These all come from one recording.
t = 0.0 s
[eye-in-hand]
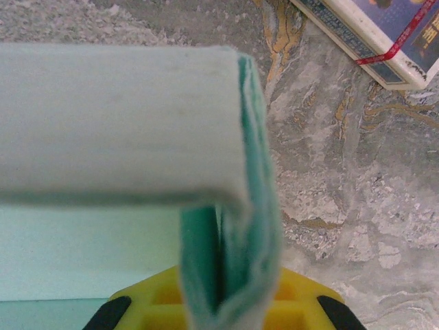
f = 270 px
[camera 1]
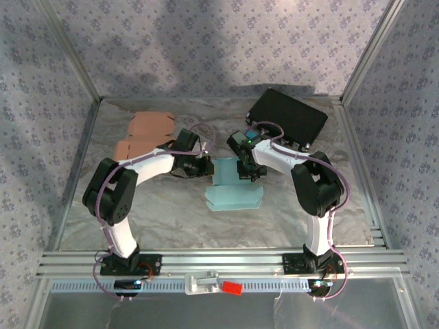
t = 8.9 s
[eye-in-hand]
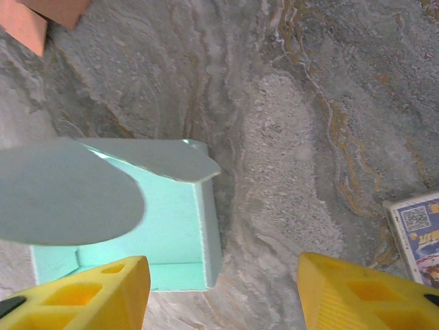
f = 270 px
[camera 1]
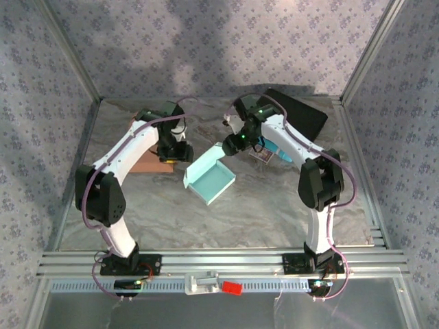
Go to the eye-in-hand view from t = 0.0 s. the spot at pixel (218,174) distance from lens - 8 centimeters
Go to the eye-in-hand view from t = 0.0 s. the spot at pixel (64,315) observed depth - 11 centimeters
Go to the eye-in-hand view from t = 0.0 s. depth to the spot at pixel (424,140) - 12 centimeters
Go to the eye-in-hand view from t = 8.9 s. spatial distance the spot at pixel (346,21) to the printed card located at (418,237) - 15 centimeters
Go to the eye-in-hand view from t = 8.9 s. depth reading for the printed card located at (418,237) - 17 centimeters
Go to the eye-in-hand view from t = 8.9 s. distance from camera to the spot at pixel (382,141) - 19 centimeters
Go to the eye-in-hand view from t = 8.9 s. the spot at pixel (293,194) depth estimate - 21 centimeters
